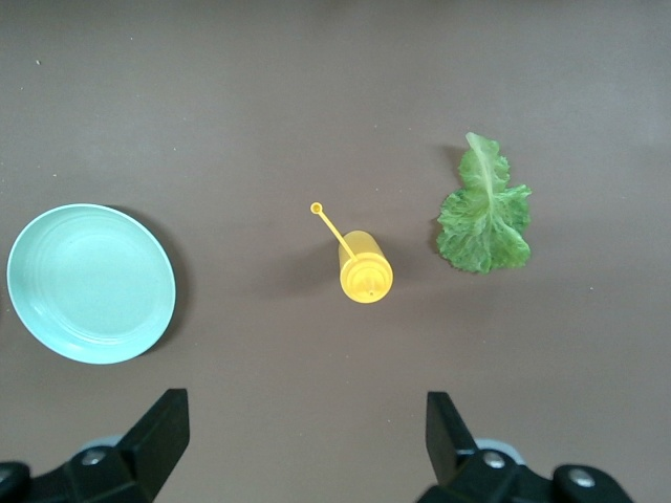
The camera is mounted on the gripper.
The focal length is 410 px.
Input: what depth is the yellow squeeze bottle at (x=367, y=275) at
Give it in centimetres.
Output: 35.5 cm.
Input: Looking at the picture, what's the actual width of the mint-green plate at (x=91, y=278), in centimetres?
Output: 19.8 cm.
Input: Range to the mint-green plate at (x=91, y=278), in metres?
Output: 0.500 m.
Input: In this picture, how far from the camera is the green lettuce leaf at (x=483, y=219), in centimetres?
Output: 47.7 cm.
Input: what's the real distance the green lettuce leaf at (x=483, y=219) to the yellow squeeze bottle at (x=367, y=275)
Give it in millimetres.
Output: 199 mm.
